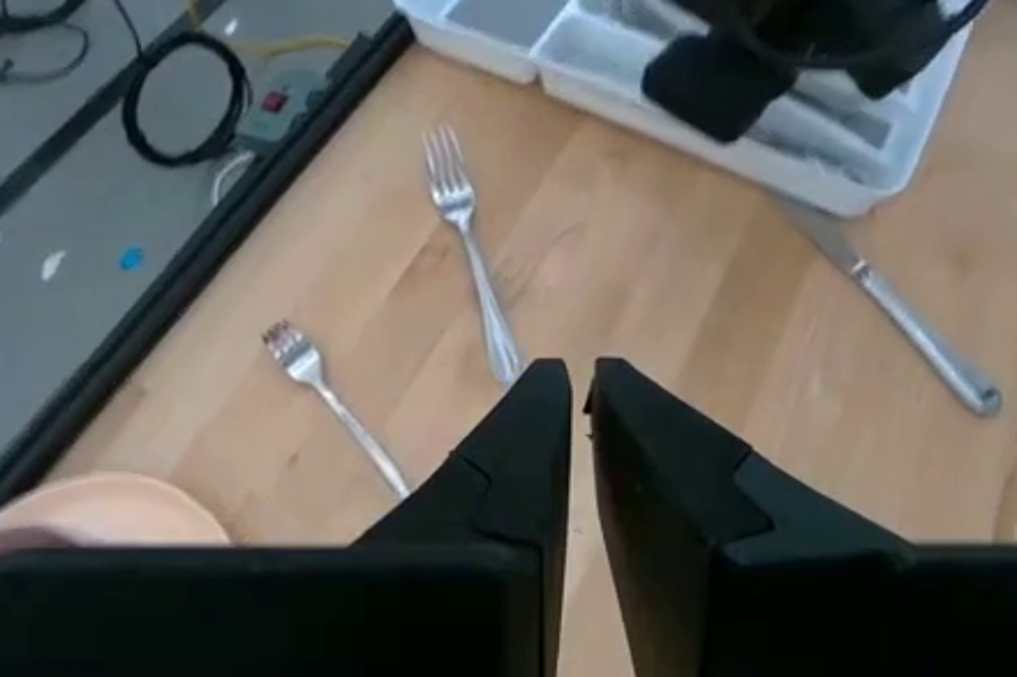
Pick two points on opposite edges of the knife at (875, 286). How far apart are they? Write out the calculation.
True span ≈ 17.8 cm
Opposite edges: (791, 199), (995, 412)
Span in the image = √((995 − 791)² + (412 − 199)²) = 295 px
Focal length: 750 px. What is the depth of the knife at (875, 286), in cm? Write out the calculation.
Distance from the camera = focal length × true span ÷ span in the image = 750 × 17.8 ÷ 295 = 45.3 cm
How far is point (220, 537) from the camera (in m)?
0.407
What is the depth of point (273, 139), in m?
0.860
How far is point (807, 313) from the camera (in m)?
0.474
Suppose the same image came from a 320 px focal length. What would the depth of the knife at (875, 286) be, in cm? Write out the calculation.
Distance from the camera = focal length × true span ÷ span in the image = 320 × 17.8 ÷ 295 = 19.3 cm
